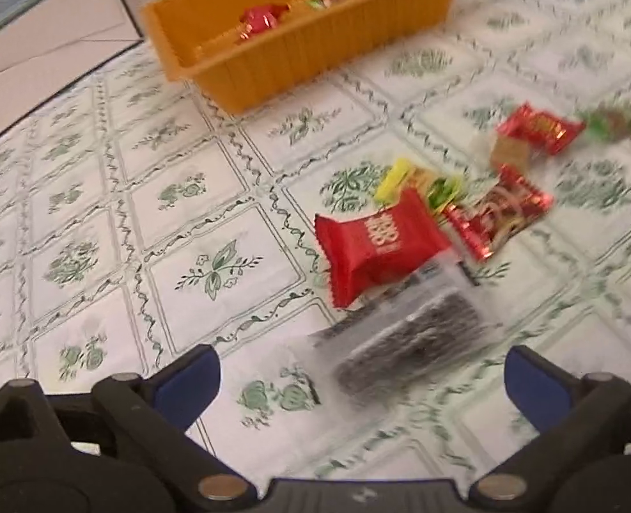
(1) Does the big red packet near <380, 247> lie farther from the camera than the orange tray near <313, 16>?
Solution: No.
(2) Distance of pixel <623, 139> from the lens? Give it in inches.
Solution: 9.5 in.
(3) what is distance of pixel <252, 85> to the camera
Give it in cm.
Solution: 33.9 cm.
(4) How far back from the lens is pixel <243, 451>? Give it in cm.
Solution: 20.2 cm.
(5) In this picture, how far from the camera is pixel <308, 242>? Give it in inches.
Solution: 10.4 in.
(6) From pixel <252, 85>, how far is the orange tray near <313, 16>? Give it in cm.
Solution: 7.0 cm.
